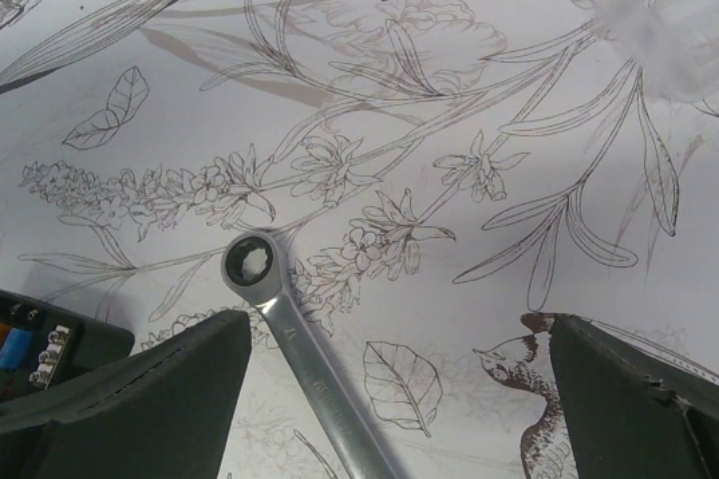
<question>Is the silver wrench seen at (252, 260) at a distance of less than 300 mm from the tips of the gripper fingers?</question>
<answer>yes</answer>
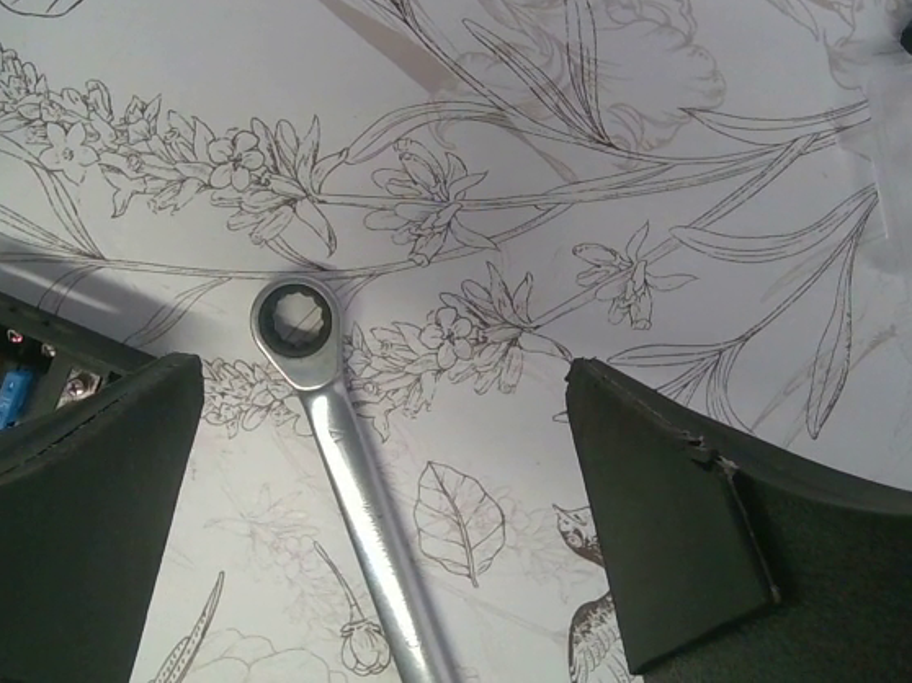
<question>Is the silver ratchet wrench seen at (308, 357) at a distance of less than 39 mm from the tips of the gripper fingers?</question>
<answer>no</answer>
